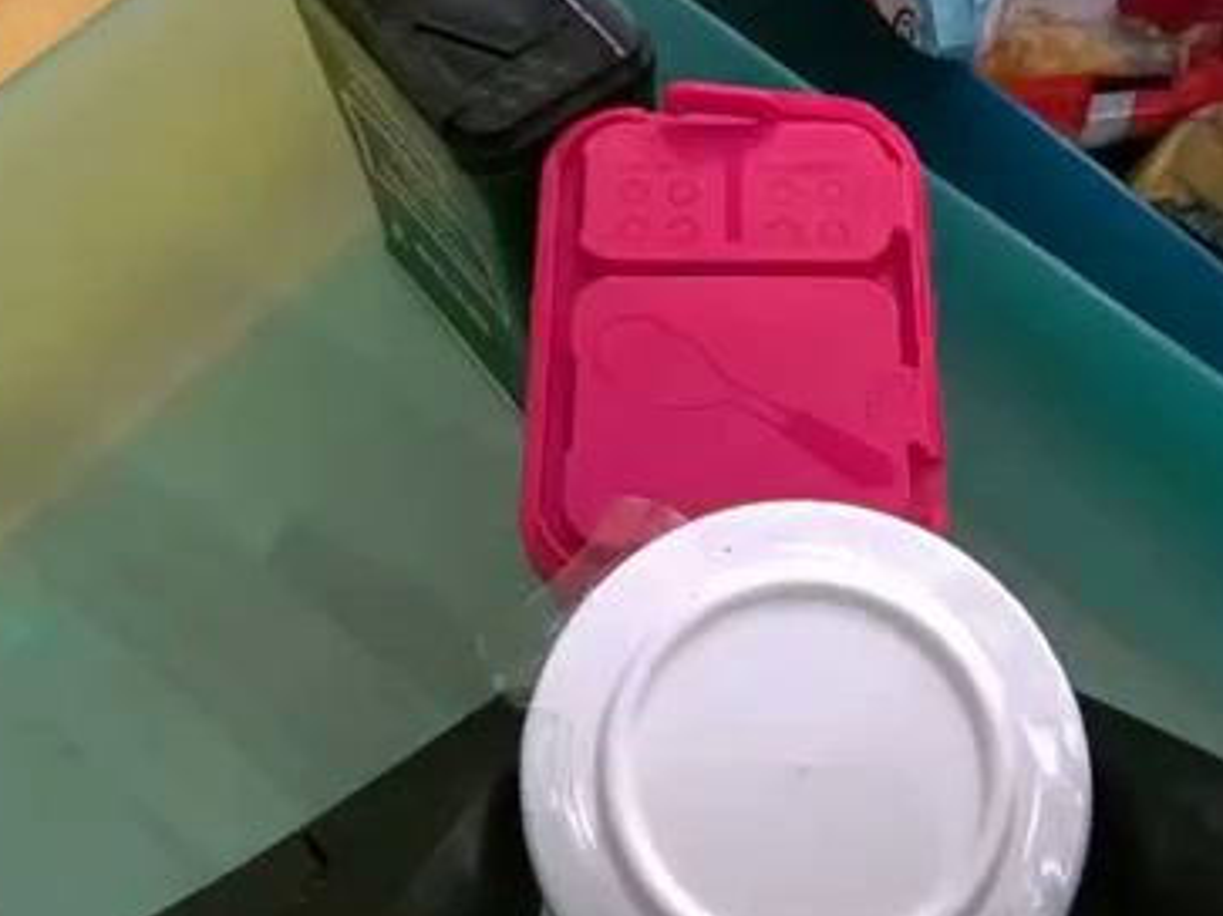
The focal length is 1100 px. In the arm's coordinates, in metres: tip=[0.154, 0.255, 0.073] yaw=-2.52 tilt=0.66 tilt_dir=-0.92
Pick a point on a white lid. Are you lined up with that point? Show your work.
White lid: at (806, 779)
Going straight down, the gripper lands at: (805, 746)
Error right in the image ≈ -0.002 m
Error up in the image ≈ -0.006 m
Image right, in the arm's axes = (cos(yaw), sin(yaw)) = (cos(-2.52), sin(-2.52)) = (-0.813, -0.582)
Image up, in the arm's axes = (-sin(yaw), cos(yaw)) = (0.582, -0.813)
Move = error right · image right + error up · image up = -0.002 · (-0.813, -0.582) + (-0.006) · (0.582, -0.813) = (-0.002, 0.006) m
Goal = tip + move = (0.154, 0.255) + (-0.002, 0.006) = (0.152, 0.261) m
Distance to move = √((-0.002)² + 0.006²) = 0.006 m
Lined up (within 0.02 m)? 0.006 < 0.02, so yes
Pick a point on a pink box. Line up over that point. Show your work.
Pink box: at (736, 311)
Going straight down, the gripper lands at: (805, 746)
Error right in the image ≈ -0.006 m
Error up in the image ≈ 0.053 m
Image right, in the arm's axes = (cos(yaw), sin(yaw)) = (cos(-2.52), sin(-2.52)) = (-0.813, -0.582)
Image up, in the arm's axes = (-sin(yaw), cos(yaw)) = (0.582, -0.813)
Move = error right · image right + error up · image up = -0.006 · (-0.813, -0.582) + 0.053 · (0.582, -0.813) = (0.036, -0.040) m
Goal = tip + move = (0.154, 0.255) + (0.036, -0.040) = (0.190, 0.215) m
Distance to move = √(0.036² + (-0.040)²) = 0.054 m
Already lined up (within 0.02 m)? 0.054 ≥ 0.02, so no
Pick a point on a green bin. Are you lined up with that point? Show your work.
Green bin: at (35, 601)
Going straight down, the gripper lands at: (805, 746)
Error right in the image ≈ -0.137 m
Error up in the image ≈ 0.039 m
Image right, in the arm's axes = (cos(yaw), sin(yaw)) = (cos(-2.52), sin(-2.52)) = (-0.813, -0.582)
Image up, in the arm's axes = (-sin(yaw), cos(yaw)) = (0.582, -0.813)
Move = error right · image right + error up · image up = -0.137 · (-0.813, -0.582) + 0.039 · (0.582, -0.813) = (0.134, 0.048) m
Goal = tip + move = (0.154, 0.255) + (0.134, 0.048) = (0.288, 0.303) m
Distance to move = √(0.134² + 0.048²) = 0.142 m
Lined up (within 0.02 m)? 0.142 ≥ 0.02, so no
